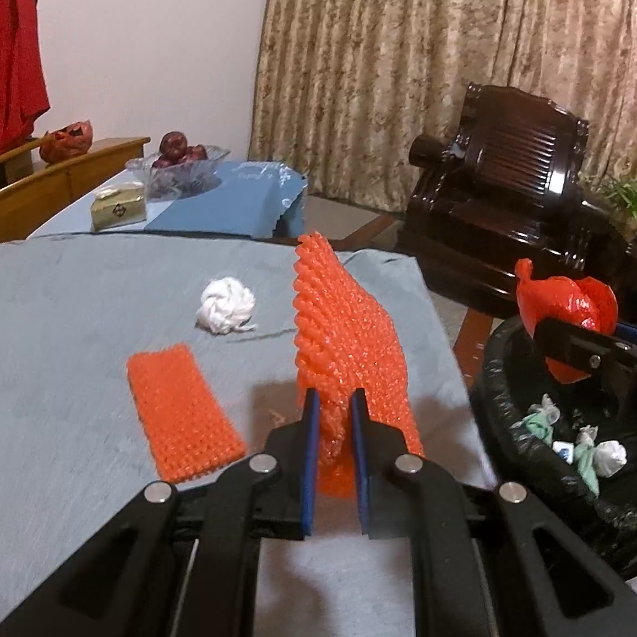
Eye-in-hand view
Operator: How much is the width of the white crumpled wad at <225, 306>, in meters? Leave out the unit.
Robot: 0.060
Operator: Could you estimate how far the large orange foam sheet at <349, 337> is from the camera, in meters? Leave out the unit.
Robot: 0.146
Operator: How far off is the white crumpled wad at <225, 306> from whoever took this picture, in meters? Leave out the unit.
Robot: 0.336
